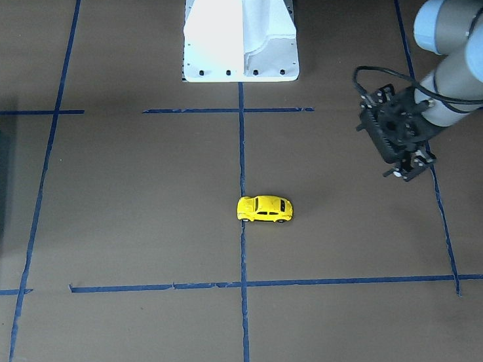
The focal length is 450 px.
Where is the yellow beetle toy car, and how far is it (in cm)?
(278, 209), 86.6 cm
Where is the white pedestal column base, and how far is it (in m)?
(229, 36), 1.004 m
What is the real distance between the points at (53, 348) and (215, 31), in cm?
74.7
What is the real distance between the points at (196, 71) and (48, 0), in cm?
43.8
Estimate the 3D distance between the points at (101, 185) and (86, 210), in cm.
6.1
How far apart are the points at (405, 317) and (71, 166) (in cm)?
71.8
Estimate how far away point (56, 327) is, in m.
0.784
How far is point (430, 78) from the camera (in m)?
0.571
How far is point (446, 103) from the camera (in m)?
0.562
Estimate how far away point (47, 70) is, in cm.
101.4
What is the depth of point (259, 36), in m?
1.028
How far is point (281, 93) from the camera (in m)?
1.018
